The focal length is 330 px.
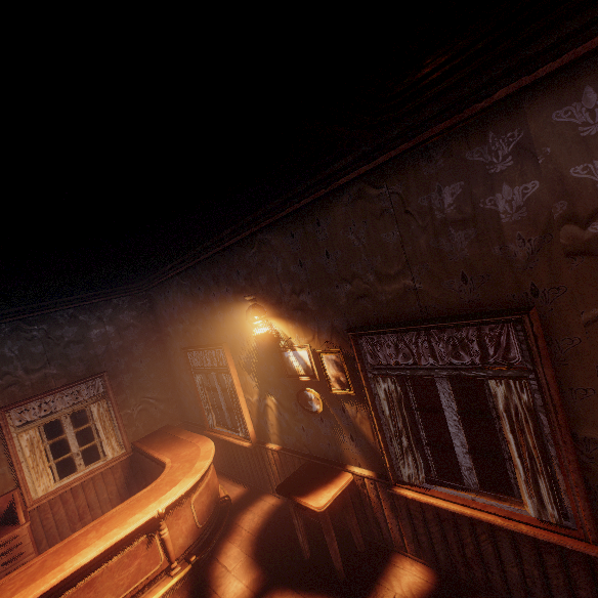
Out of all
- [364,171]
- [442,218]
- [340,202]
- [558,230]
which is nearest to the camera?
[558,230]

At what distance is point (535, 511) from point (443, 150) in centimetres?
270

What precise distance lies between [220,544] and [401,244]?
4502mm

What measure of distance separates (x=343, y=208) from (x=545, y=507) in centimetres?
275

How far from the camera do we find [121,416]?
6.36m

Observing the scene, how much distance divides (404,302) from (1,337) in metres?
6.33

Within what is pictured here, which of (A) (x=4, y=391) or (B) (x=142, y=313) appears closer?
(A) (x=4, y=391)

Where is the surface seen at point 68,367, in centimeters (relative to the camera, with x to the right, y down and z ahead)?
(-412, 120, 592)

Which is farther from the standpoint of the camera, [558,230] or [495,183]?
[495,183]

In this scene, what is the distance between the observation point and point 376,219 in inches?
110

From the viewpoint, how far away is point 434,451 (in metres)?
5.02

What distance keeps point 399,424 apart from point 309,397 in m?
1.19

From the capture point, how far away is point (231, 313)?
4797 mm

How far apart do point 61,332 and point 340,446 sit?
529 cm

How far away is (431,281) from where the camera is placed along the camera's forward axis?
2.59 m

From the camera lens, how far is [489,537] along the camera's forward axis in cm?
276

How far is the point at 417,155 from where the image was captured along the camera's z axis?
7.95 ft

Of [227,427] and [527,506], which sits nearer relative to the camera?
[527,506]

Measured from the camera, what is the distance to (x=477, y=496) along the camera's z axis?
9.01 feet

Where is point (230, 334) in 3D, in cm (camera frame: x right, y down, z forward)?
(-103, 52, 496)

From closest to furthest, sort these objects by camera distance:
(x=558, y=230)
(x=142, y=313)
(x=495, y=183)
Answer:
(x=558, y=230) → (x=495, y=183) → (x=142, y=313)

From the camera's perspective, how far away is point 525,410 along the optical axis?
2303mm

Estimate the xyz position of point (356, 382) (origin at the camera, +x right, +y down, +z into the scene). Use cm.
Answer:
(60, 85, 342)
